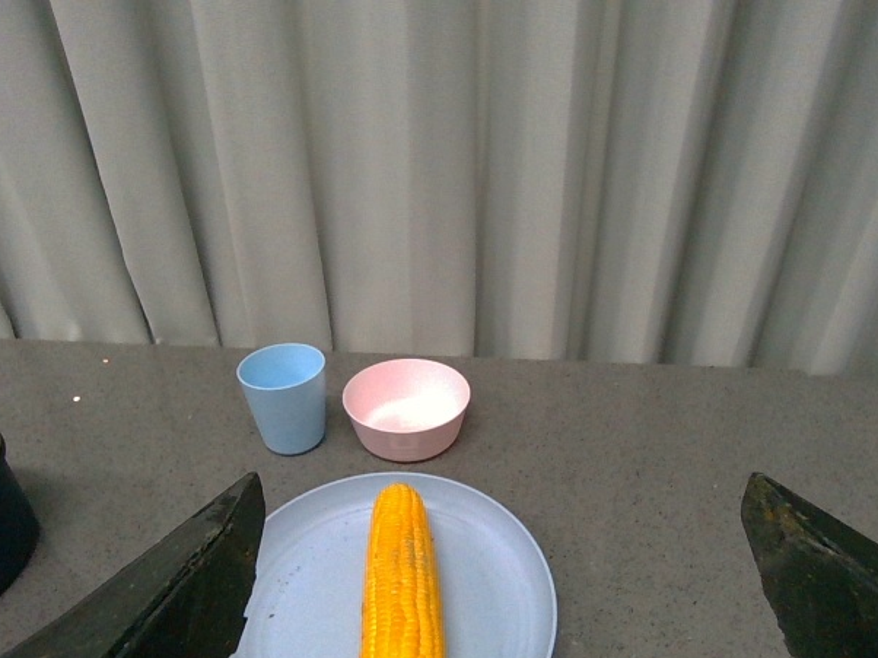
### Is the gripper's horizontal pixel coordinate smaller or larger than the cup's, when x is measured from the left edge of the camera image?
larger

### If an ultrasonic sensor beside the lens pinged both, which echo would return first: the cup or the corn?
the corn

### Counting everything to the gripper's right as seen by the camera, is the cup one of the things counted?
no

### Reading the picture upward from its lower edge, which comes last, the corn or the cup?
the cup

